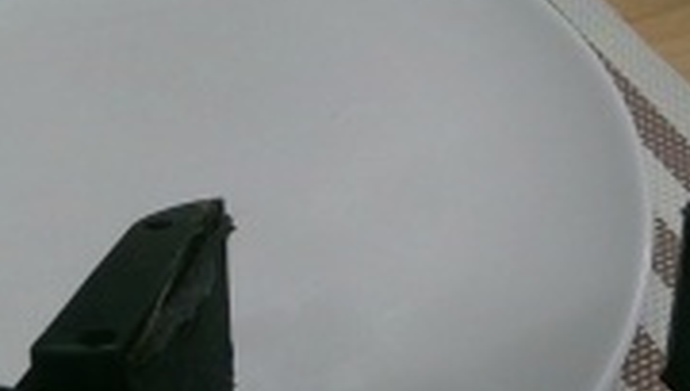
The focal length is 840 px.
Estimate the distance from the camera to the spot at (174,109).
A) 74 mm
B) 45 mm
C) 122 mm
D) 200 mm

D) 200 mm

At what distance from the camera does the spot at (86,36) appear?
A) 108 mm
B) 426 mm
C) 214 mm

C) 214 mm

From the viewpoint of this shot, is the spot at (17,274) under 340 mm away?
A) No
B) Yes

B) Yes

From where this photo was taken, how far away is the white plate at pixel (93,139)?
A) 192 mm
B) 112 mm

A) 192 mm

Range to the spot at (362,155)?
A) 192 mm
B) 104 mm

A) 192 mm

